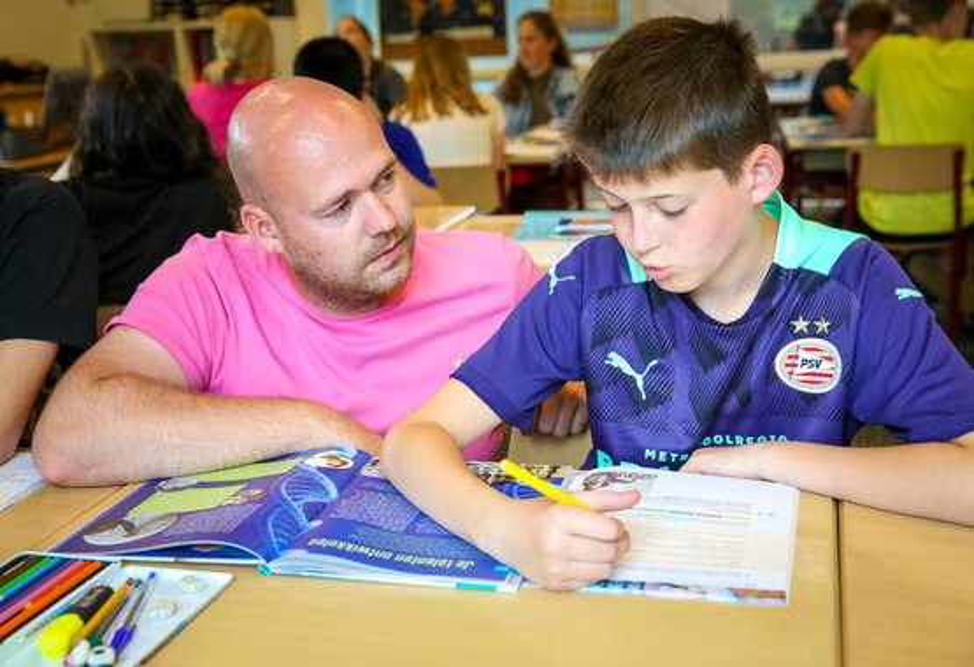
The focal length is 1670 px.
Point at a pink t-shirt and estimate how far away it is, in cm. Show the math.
Pixel: (320, 350)
Endpoints: (113, 325), (509, 311)
Span in the image = sqrt((509 - 113)^2 + (325 - 311)^2) = 396 px
Real span ≈ 30.8 cm
Depth = focal length * real span / span in the image = 1670 * 30.8 / 396 = 129.9 cm
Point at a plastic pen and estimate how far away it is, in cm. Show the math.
Pixel: (541, 485)
Endpoints: (501, 464), (592, 511)
Span in the image = sqrt((592 - 501)^2 + (511 - 464)^2) = 102 px
Real span ≈ 6.0 cm
Depth = focal length * real span / span in the image = 1670 * 6.0 / 102 = 98.2 cm
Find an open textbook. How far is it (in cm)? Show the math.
Pixel: (422, 552)
Endpoints: (64, 541), (790, 541)
Span in the image = 790 - 64 = 726 px
Real span ≈ 44.0 cm
Depth = focal length * real span / span in the image = 1670 * 44.0 / 726 = 101.2 cm
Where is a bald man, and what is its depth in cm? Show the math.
Pixel: (286, 311)
Endpoints: (39, 464), (502, 237)
Span in the image = sqrt((502 - 39)^2 + (464 - 237)^2) = 516 px
Real span ≈ 38.9 cm
Depth = focal length * real span / span in the image = 1670 * 38.9 / 516 = 125.9 cm
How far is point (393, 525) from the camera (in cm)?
102.7
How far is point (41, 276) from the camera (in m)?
1.33
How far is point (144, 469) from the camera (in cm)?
115.1
